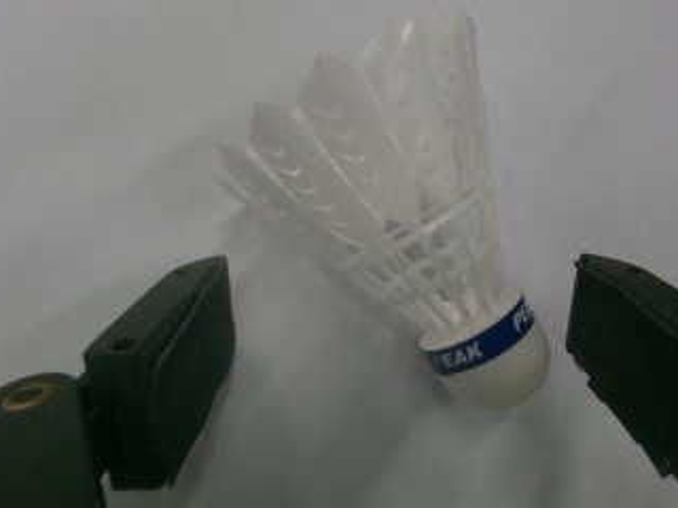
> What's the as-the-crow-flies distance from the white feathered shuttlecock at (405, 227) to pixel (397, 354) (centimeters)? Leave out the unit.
4.2
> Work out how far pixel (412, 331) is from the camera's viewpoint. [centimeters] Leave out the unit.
11.7
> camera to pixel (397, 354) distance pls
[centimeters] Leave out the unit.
11.3
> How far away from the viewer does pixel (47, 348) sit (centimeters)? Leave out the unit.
9.6
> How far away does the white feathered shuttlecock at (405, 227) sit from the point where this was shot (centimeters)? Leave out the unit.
8.4
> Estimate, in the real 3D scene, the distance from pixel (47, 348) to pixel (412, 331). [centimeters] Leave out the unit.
8.1
